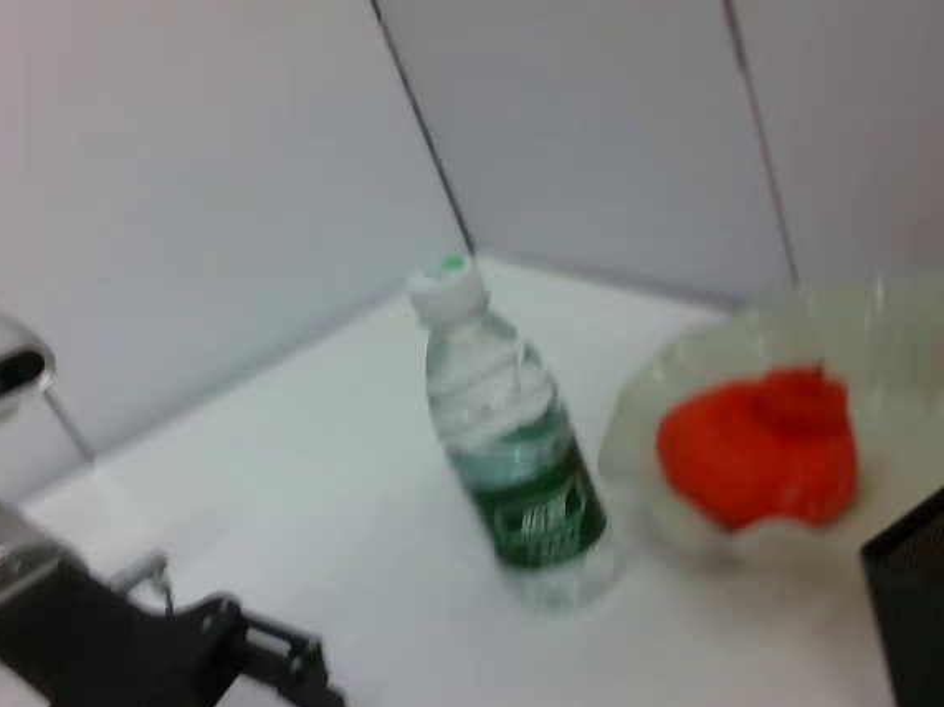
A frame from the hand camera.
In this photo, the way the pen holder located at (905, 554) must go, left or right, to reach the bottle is left.
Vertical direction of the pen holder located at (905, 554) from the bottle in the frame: down
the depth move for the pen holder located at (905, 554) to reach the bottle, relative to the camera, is farther
